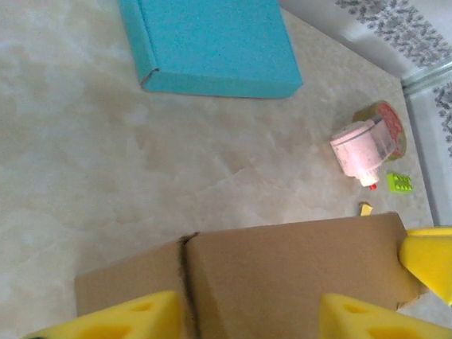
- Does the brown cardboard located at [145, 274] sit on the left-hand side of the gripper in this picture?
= yep
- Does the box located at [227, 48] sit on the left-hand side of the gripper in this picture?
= yep
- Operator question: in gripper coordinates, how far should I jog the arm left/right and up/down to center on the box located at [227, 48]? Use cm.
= left: 2.1, then up: 6.6
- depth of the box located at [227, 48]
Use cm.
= 30.8
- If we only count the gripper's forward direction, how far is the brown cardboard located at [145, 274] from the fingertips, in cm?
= 3.4
